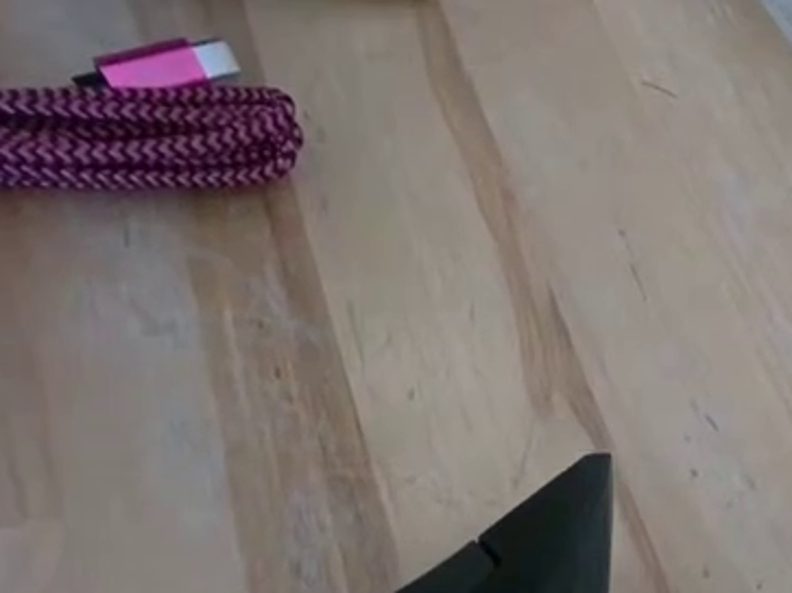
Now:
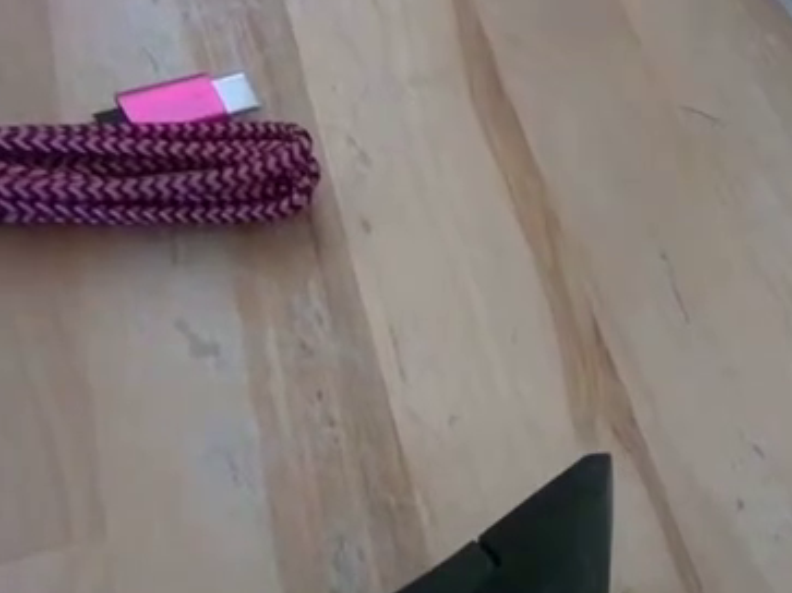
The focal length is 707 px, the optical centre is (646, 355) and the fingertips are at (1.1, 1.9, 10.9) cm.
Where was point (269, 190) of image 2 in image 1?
[253, 155]
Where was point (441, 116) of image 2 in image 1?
[398, 94]
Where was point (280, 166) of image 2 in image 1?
[264, 131]
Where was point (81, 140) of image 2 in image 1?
[64, 104]
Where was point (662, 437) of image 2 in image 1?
[618, 409]
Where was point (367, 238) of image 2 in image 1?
[323, 216]
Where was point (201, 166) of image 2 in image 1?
[185, 130]
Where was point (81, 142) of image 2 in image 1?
[64, 106]
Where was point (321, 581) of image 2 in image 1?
[282, 552]
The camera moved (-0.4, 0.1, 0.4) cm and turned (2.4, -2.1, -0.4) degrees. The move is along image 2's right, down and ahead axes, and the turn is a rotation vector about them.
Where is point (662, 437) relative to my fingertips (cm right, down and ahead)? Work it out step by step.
Match in image 1: (618, 409)
Lens distortion: small
Corrected for the turn = (618, 409) rotated by (-2.4, 2.1, 0.4) degrees = (643, 439)
Parallax in x = 643 - 662 = -19 px
Pixels from centre = 643 - 646 = -3 px
Depth = (focal length * move right - pixels from centre * move ahead) / parallax = (707 * (-0.4) - (-3) * 0.4) / (-19) = (-282.8 - (-1.2)) / (-19) = -281.6 / (-19) = 14.8 cm
Right of the camera = (x - centre x) * depth / focal length = (662 - 646) * 14.8 / 707 = 0.3 cm
Down from the camera = (y - centre y) * depth / focal length = (437 - 355) * 14.8 / 707 = 1.7 cm
Offset = (right, down, depth) - fingertips = (0.3, 1.7, 14.8) - (1.1, 1.9, 10.9) = (-0.8, -0.2, 3.9) cm
Between the fingers? no
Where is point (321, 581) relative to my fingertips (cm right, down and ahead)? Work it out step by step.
Match in image 1: (282, 552)
Lens distortion: small
Corrected for the turn = (282, 552) rotated by (-2.4, 2.1, 0.4) degrees = (308, 578)
Parallax in x = 308 - 321 = -13 px
Pixels from centre = 308 - 646 = -338 px
Depth = (focal length * move right - pixels from centre * move ahead) / parallax = (707 * (-0.4) - (-338) * 0.4) / (-13) = (-282.8 - (-135.2)) / (-13) = -147.6 / (-13) = 11.4 cm
Right of the camera = (x - centre x) * depth / focal length = (321 - 646) * 11.4 / 707 = -5.2 cm
Down from the camera = (y - centre y) * depth / focal length = (581 - 355) * 11.4 / 707 = 3.6 cm
Offset = (right, down, depth) - fingertips = (-5.2, 3.6, 11.4) - (1.1, 1.9, 10.9) = (-6.3, 1.7, 0.5) cm
Between the fingers? no
